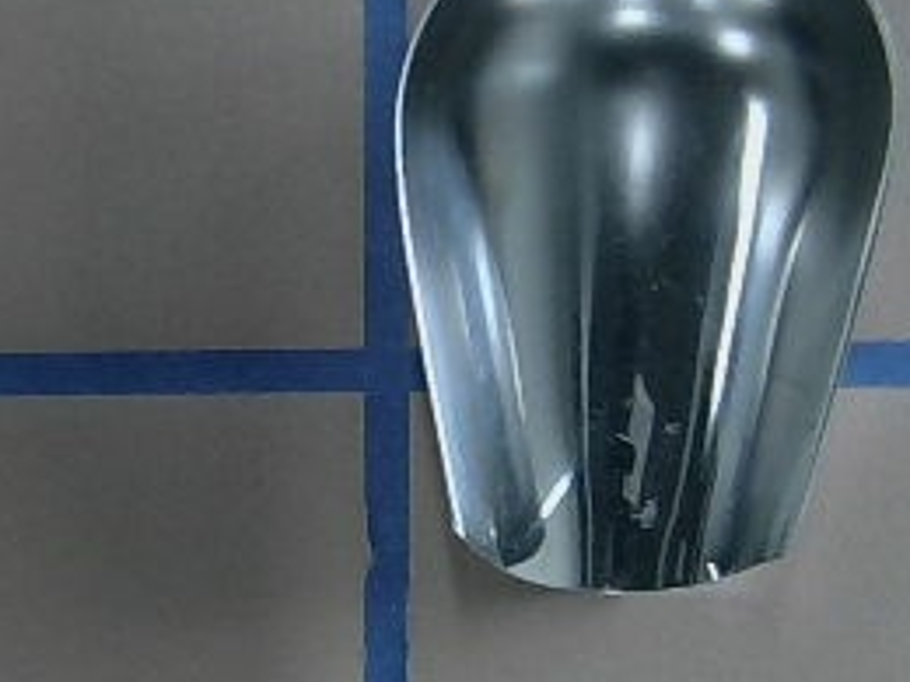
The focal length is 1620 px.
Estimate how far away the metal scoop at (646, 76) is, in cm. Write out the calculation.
Physical span ≈ 9.3 cm
Endpoints: (404, 76), (887, 76)
Span in the image = 887 − 404 = 483 px
Depth = focal length × physical span ÷ span in the image = 1620 × 9.3 ÷ 483 = 31.2 cm
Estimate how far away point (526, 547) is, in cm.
34.6
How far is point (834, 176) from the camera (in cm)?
32.0
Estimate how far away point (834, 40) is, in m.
0.314
